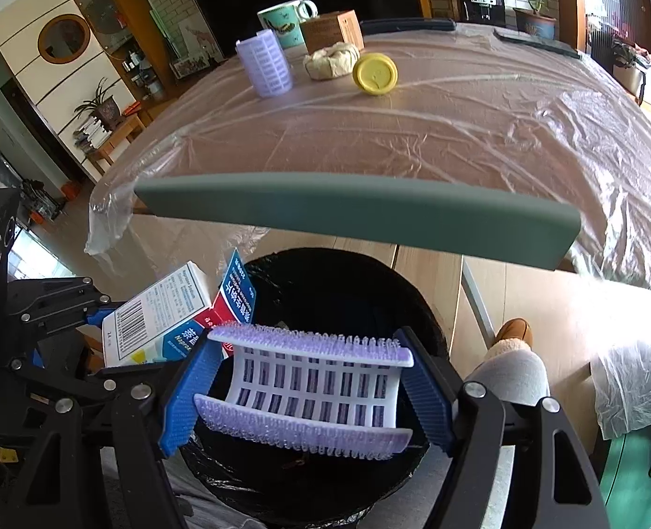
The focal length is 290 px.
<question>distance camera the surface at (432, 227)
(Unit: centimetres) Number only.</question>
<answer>12.4</answer>
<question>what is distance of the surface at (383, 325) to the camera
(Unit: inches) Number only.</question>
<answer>10.2</answer>
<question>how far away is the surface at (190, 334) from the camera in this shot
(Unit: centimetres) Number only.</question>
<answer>13.9</answer>
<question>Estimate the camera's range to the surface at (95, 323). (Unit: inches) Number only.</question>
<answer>5.6</answer>
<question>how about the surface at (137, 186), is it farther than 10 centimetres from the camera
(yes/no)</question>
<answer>Yes.</answer>
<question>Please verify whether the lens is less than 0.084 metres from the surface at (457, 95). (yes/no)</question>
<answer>No.</answer>
